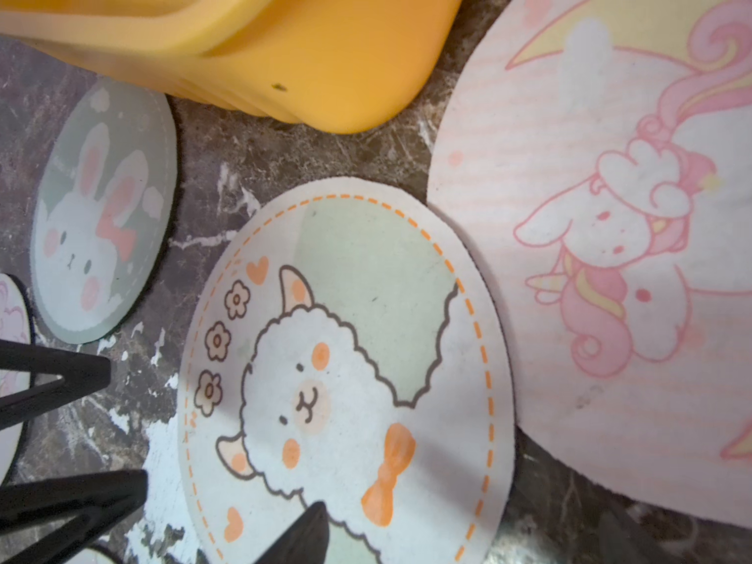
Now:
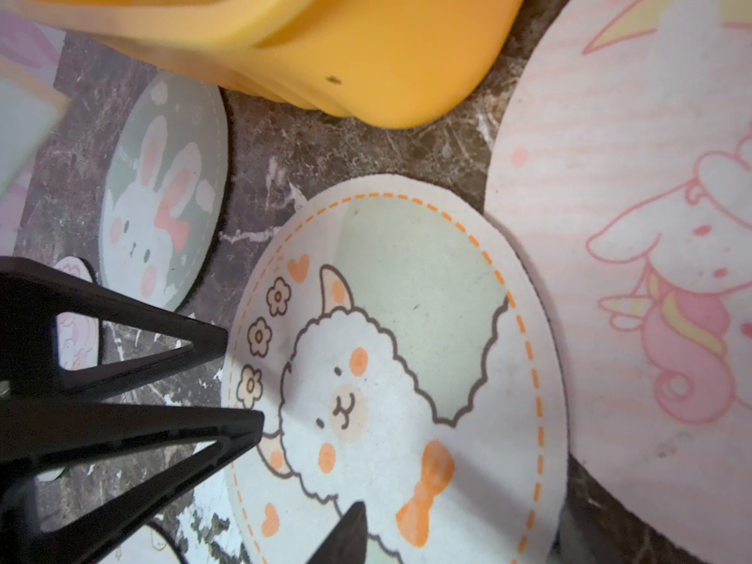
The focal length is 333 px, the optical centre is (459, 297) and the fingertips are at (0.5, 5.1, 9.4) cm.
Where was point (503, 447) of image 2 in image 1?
[458, 420]
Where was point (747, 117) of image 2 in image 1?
[633, 122]
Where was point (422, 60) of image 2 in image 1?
[364, 74]
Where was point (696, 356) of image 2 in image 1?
[603, 320]
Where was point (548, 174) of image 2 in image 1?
[480, 172]
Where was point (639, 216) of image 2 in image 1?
[555, 206]
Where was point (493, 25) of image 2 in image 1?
[428, 42]
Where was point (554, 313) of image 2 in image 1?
[498, 295]
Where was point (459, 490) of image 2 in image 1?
[419, 466]
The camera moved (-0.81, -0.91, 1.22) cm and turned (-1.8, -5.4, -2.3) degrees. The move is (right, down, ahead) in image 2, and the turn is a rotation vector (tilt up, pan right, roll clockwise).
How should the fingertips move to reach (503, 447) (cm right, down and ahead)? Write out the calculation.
In image 1: (458, 420)
Lens distortion: small
Without the rotation = (458, 420) rotated by (1.8, 5.4, 2.3) degrees = (485, 409)
Disparity in y = 409 - 447 = -38 px
Pixels from centre = 409 - 297 = 112 px
Depth = (focal length * move down - pixels from centre * move ahead) / disparity = (333 * (-0.91) - 112 * 1.22) / (-38) = (-303.03 - 136.64) / (-38) = -439.67 / (-38) = 11.6 cm
Right of the camera: about 1.5 cm
Down from the camera: about 4.9 cm
From the fingertips = (right, down, depth) - fingertips = (1.5, 4.9, 11.6) - (0.5, 5.1, 9.4) = (1.0, -0.2, 2.2) cm
Between the fingers? no
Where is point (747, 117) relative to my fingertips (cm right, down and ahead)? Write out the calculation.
In image 1: (633, 122)
Lens distortion: small
Without the rotation = (633, 122) rotated by (1.8, 5.4, 2.3) degrees = (687, 106)
Disparity in x = 687 - 747 = -60 px
Pixels from centre = 687 - 459 = 228 px
Depth = (focal length * move right - pixels from centre * move ahead) / disparity = (333 * (-0.81) - 228 * 1.22) / (-60) = (-269.73 - 278.16) / (-60) = -547.89 / (-60) = 9.1 cm
Right of the camera: about 7.9 cm
Down from the camera: about -4.6 cm
From the fingertips = (right, down, depth) - fingertips = (7.9, -4.6, 9.1) - (0.5, 5.1, 9.4) = (7.4, -9.7, -0.3) cm
Between the fingers? no
